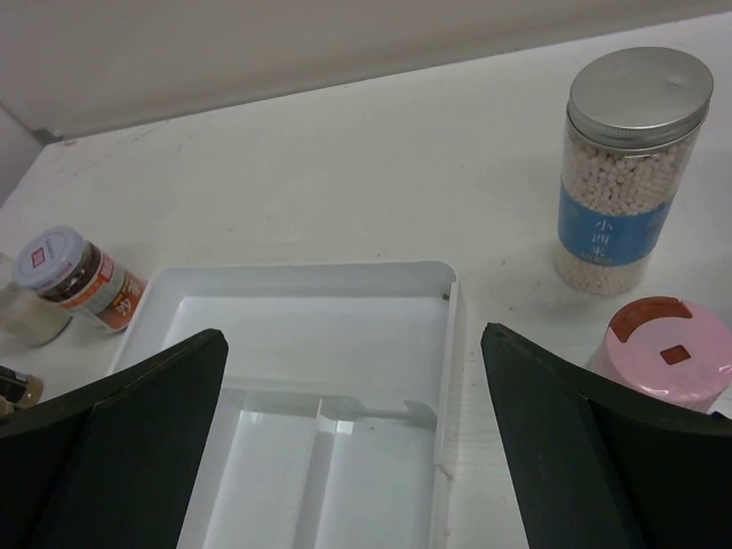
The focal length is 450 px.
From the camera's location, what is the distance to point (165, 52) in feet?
1.857

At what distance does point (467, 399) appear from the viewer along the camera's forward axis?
0.300m

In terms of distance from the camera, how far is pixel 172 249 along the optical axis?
471 mm

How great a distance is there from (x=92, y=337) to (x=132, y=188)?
0.212 metres

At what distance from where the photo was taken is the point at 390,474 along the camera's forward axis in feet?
0.935

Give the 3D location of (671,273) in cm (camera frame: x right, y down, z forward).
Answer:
(20.7, -0.3, 30.3)

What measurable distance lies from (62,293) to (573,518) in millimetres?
410

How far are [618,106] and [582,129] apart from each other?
0.055ft

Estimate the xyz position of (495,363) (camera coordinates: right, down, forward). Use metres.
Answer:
(0.038, 0.025, 0.134)

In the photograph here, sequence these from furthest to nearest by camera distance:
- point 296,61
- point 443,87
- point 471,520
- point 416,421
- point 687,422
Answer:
point 296,61, point 443,87, point 416,421, point 471,520, point 687,422

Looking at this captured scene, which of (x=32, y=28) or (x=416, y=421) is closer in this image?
(x=416, y=421)

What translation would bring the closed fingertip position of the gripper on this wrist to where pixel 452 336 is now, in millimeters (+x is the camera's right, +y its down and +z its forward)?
(57, 17, 132)

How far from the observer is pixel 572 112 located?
21.3 centimetres

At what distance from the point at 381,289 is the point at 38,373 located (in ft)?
1.154

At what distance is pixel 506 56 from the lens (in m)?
0.478

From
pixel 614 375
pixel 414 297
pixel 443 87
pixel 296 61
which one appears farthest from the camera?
pixel 296 61

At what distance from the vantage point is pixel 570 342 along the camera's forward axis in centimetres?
29.9

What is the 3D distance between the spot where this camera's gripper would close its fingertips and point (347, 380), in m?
0.190

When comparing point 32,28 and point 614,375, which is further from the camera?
point 32,28

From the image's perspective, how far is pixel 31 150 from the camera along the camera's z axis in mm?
749

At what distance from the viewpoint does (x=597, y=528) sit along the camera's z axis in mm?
76

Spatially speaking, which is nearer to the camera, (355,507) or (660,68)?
(660,68)

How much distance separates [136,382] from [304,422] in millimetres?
240

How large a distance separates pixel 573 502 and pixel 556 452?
10mm

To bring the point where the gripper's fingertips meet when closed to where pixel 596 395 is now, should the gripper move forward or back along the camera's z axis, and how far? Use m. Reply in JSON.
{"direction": "back", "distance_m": 0.064}

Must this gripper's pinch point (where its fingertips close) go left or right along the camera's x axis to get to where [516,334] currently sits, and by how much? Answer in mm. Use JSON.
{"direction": "right", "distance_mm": 47}

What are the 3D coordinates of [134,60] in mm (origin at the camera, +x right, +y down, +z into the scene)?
(-306, -286, 583)
